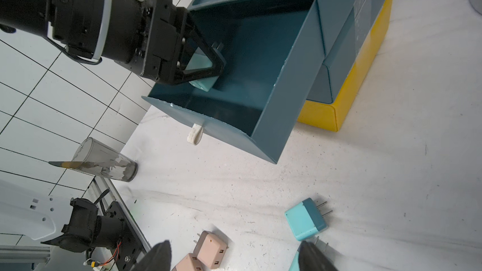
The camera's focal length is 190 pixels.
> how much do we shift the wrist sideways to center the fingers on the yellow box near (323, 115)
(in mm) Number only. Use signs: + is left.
-132
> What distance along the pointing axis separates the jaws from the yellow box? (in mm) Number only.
214
